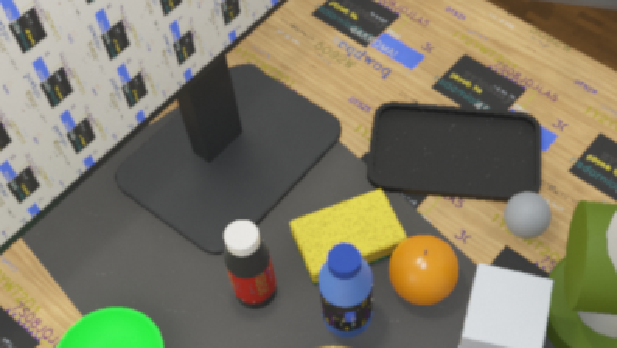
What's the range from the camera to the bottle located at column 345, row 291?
about 0.714 m
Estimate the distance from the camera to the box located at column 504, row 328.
about 0.677 m
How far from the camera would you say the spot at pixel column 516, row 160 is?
about 0.889 m
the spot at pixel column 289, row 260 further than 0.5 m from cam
yes
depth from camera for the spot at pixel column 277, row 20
about 1.037 m
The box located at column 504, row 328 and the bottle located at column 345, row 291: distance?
about 0.142 m
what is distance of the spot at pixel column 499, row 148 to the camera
about 0.900 m
